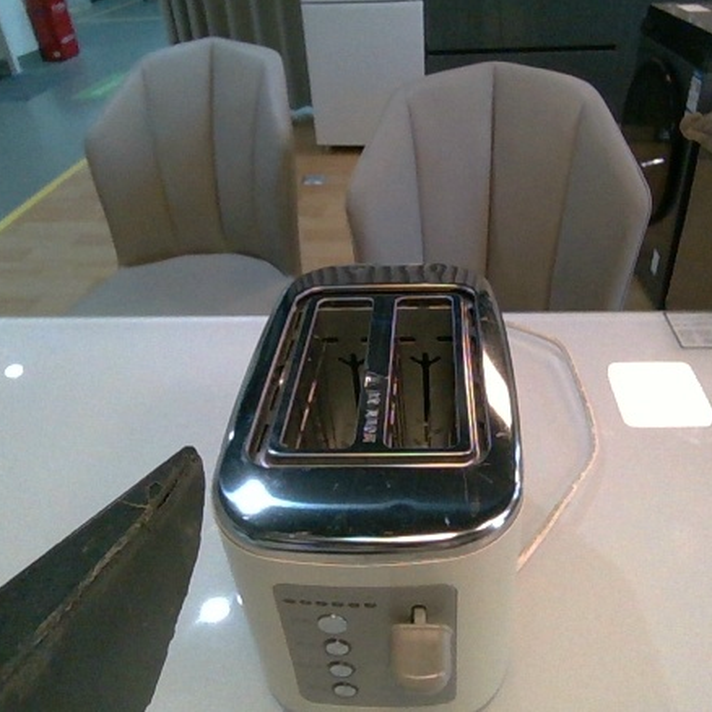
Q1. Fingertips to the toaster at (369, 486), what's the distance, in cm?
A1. 20.3

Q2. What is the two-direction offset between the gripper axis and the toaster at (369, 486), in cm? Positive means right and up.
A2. (-3.0, -14.0)

